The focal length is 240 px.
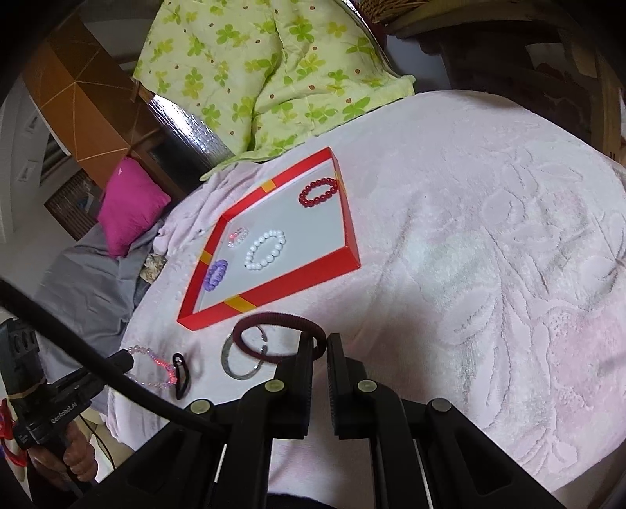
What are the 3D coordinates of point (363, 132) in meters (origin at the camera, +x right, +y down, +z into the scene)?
(0.097, -0.303, 0.436)

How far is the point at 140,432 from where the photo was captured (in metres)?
0.271

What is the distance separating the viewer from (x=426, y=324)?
15.5cm

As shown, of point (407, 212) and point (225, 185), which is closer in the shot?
point (407, 212)

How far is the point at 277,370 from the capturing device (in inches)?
3.59

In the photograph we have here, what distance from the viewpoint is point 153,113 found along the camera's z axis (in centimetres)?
77.2

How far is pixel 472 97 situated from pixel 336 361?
0.574m

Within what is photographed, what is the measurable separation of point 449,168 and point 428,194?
56mm

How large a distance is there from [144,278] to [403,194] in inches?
32.97

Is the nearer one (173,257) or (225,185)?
(225,185)

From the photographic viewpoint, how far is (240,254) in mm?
357

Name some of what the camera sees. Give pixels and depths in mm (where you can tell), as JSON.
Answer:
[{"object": "pink cloth", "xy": [470, 235], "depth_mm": 176}, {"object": "black hair clip", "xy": [182, 376], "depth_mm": 271}, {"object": "dark red hair tie", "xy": [274, 319]}]

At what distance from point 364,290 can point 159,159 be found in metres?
1.152

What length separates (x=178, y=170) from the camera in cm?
94.5

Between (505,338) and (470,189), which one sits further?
(470,189)

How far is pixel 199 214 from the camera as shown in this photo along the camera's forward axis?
636 mm

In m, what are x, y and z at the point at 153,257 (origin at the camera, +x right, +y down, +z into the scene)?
(-0.584, -0.069, 0.716)

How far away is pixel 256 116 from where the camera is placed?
0.768m
